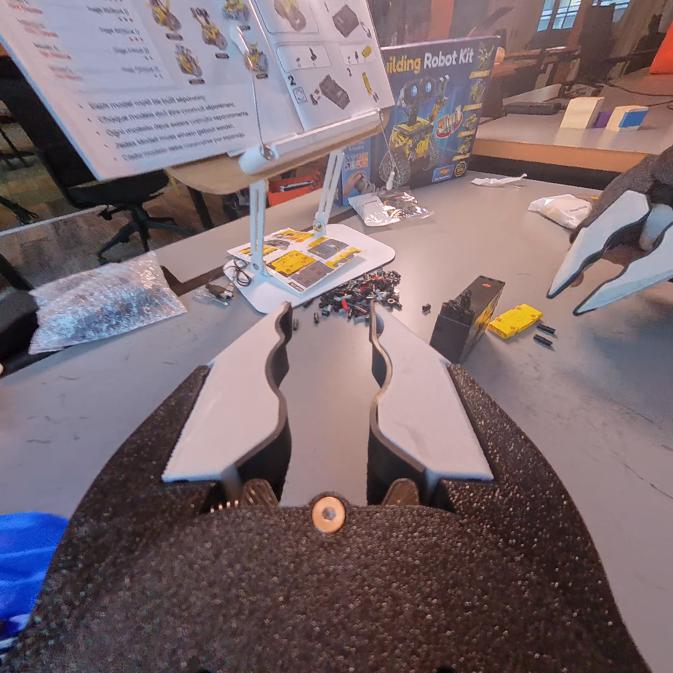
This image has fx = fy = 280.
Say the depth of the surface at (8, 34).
It's about 5.7 in away.

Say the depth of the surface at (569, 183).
It's about 23.0 in away.

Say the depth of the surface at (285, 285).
It's about 15.0 in away.

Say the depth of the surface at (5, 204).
It's about 98.5 in away.

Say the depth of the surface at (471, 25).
It's about 24.2 in away.

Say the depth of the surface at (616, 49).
It's about 139.1 in away.

